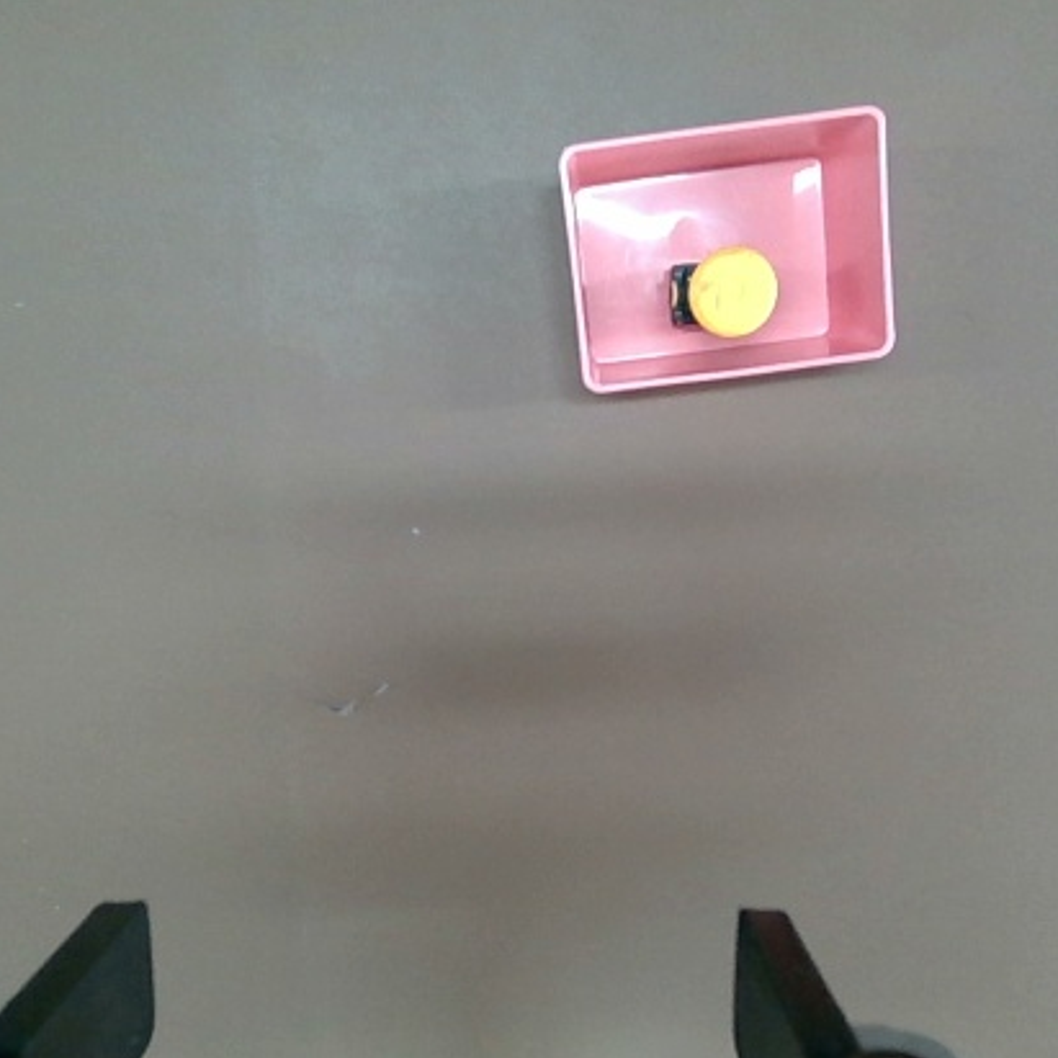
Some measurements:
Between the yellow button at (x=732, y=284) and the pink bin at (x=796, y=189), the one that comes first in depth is the yellow button.
